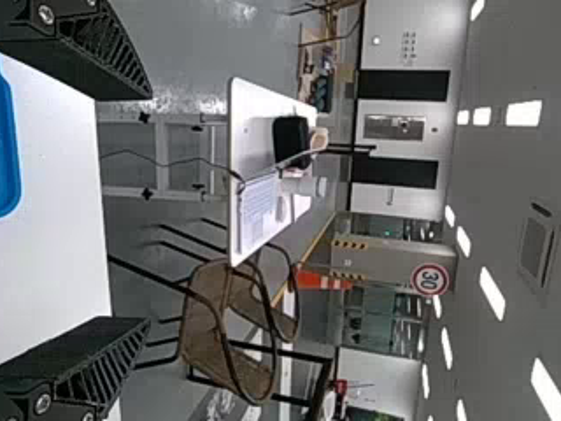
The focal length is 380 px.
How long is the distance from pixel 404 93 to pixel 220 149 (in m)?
7.508

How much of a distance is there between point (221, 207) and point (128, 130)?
3.657 ft

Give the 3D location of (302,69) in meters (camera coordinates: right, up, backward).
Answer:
(0.278, 1.760, -4.702)

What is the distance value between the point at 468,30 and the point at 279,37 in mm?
6079

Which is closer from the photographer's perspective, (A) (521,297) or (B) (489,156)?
(A) (521,297)

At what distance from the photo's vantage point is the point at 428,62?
8.337 meters

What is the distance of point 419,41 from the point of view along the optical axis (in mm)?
8270

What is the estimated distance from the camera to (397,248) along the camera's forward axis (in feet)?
26.892

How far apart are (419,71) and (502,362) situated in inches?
256.07

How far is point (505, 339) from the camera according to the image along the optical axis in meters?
4.569

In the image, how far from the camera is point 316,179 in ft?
5.470

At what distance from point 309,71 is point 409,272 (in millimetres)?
5135

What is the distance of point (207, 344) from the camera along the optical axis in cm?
176.8

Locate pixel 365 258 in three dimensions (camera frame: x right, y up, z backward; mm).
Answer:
(1899, -1074, -8394)

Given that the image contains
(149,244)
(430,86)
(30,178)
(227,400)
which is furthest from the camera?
(430,86)

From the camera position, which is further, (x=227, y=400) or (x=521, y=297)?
(x=521, y=297)

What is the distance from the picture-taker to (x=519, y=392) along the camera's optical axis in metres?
3.993

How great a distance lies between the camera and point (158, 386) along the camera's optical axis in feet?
7.207

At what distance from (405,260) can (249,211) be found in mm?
7491

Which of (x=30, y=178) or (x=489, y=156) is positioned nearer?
(x=30, y=178)

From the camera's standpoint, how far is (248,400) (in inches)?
58.79

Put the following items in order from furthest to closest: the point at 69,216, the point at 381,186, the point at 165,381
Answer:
the point at 381,186 > the point at 165,381 > the point at 69,216

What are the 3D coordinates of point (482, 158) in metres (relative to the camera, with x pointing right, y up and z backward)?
(3.580, 0.915, -6.560)
